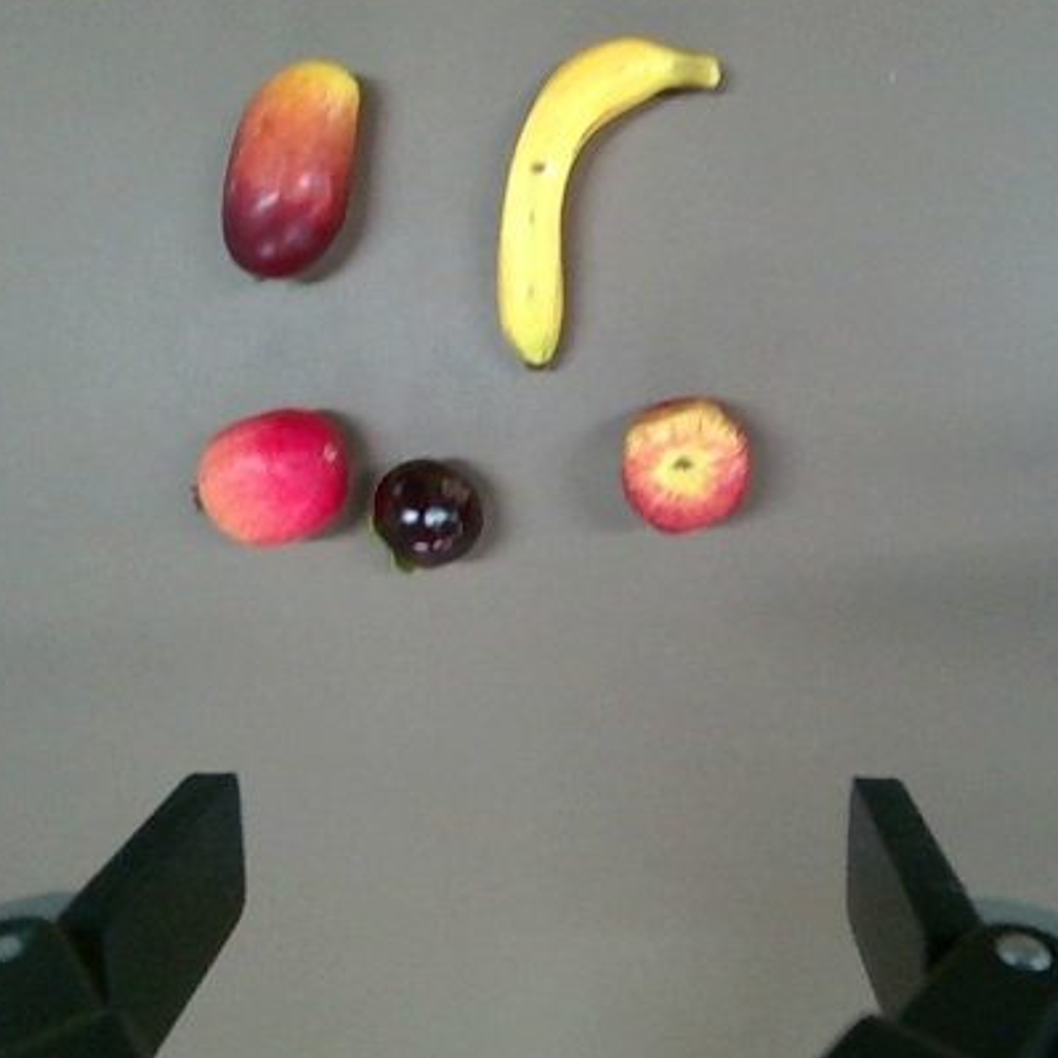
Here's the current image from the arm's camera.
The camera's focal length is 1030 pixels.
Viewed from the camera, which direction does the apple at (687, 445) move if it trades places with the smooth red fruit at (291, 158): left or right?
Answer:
left
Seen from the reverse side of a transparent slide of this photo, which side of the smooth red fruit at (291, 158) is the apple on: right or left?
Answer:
left
